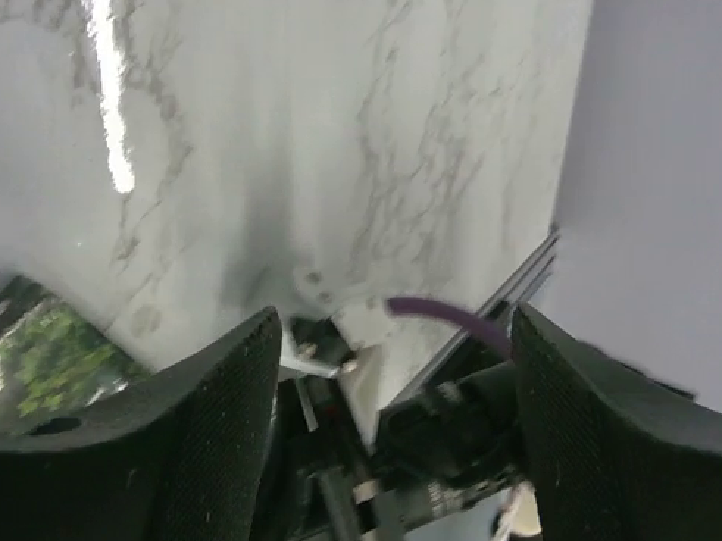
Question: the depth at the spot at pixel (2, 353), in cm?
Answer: 16.4 centimeters.

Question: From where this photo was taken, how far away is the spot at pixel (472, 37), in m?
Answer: 0.376 meters.

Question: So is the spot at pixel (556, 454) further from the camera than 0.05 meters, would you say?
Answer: Yes.

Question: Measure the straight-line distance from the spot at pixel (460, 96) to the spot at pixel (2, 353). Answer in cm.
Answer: 31.2 centimeters.

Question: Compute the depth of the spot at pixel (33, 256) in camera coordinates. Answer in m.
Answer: 0.171 meters.

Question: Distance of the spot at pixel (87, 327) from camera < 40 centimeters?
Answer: Yes.

